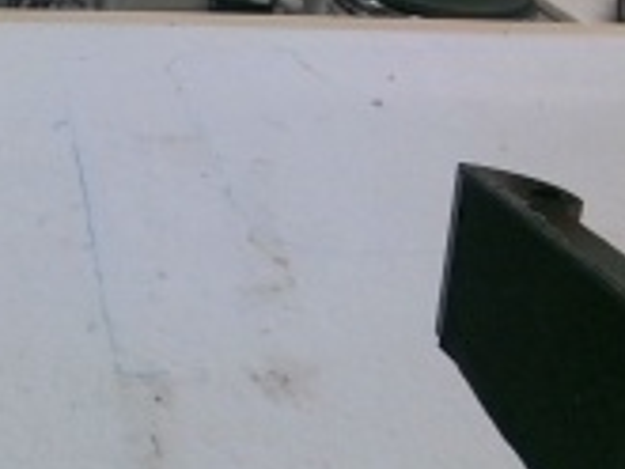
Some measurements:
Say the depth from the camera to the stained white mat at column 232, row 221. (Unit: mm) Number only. 293
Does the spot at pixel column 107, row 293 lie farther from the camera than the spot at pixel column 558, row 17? Nope
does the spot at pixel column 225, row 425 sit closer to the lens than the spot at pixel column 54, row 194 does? Yep
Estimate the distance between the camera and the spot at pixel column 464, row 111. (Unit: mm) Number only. 406
